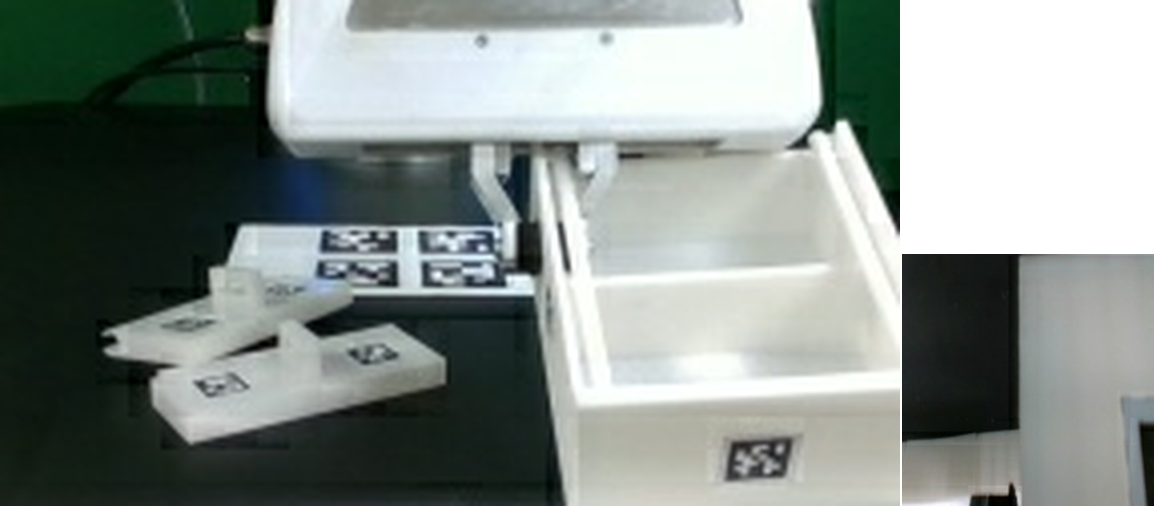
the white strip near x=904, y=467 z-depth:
183 mm
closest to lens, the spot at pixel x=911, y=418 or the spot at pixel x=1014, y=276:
The spot at pixel x=1014, y=276
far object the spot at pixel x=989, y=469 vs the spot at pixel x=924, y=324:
The spot at pixel x=989, y=469
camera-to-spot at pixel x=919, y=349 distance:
161 mm
